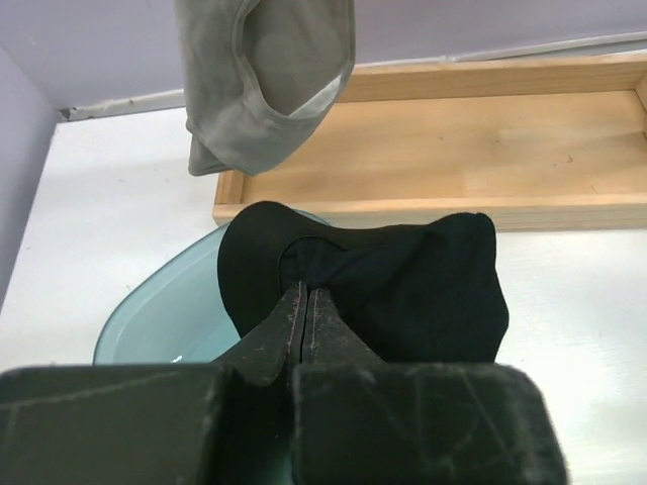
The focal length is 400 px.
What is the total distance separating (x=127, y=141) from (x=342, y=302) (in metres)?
0.538

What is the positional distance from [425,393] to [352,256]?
0.127m

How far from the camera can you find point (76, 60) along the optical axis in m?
0.568

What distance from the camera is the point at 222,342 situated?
412 millimetres

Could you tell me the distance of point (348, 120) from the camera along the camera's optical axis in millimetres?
553

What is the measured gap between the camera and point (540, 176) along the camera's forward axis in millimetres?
488

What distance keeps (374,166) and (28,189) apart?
1.567ft

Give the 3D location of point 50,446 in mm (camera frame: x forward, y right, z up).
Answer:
(30, -21, -15)

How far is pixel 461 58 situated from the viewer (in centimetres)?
61.7

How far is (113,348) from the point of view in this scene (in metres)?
0.334

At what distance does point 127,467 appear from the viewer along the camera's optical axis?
0.029 m

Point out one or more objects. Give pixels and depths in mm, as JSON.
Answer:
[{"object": "black underwear", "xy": [404, 293], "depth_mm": 166}, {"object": "grey underwear", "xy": [268, 81], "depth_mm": 288}, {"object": "teal bin", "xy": [152, 323], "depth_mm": 369}]

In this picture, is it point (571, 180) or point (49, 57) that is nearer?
point (571, 180)

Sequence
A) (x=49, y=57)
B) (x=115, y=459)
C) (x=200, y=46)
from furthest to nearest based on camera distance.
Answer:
(x=49, y=57), (x=200, y=46), (x=115, y=459)

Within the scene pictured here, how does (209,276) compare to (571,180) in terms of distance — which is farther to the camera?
(571,180)

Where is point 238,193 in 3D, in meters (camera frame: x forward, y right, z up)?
(0.483, -0.108, 0.067)

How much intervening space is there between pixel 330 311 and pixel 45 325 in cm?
46.0

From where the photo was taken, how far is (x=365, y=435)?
0.030 m
